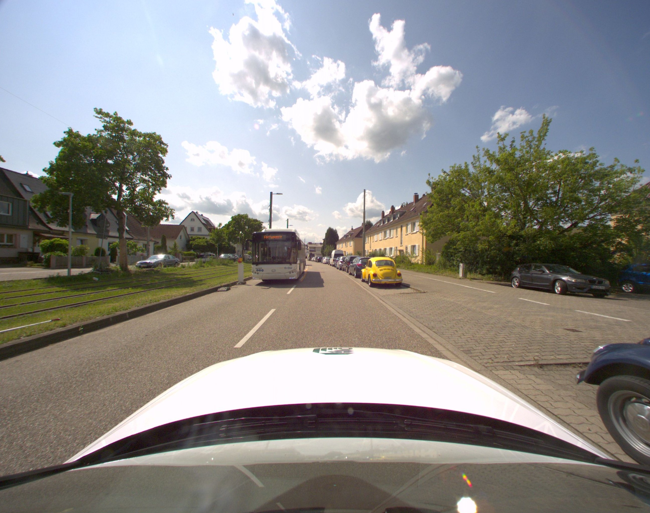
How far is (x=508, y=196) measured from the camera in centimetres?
1766

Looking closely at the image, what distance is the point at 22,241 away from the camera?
23770 mm

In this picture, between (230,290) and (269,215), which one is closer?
(230,290)

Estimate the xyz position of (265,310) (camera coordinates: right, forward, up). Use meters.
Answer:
(-1.72, 7.14, -1.55)

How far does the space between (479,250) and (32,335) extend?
18165 mm

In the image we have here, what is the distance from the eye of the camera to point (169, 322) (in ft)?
19.5

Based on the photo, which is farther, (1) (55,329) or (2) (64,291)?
(2) (64,291)

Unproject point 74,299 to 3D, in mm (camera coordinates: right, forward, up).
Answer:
(-8836, 8793, -1491)

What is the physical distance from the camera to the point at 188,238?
185 feet

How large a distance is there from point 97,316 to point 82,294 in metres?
5.56

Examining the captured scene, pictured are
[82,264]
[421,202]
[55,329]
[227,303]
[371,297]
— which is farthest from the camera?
[421,202]

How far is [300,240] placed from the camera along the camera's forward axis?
17499mm

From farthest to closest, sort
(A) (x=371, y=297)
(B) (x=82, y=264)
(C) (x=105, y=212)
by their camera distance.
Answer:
(B) (x=82, y=264)
(C) (x=105, y=212)
(A) (x=371, y=297)

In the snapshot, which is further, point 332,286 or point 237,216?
point 237,216

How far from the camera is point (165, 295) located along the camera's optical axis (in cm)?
911

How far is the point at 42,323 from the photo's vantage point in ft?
17.9

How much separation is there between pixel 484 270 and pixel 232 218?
160ft

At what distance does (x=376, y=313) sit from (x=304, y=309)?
6.78 feet

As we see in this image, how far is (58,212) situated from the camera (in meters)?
14.8

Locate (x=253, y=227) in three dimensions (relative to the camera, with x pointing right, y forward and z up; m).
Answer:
(-15.24, 52.32, 6.21)

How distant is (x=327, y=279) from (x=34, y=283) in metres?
14.5

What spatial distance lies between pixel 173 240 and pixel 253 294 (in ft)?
163

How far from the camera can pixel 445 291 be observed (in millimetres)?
9595
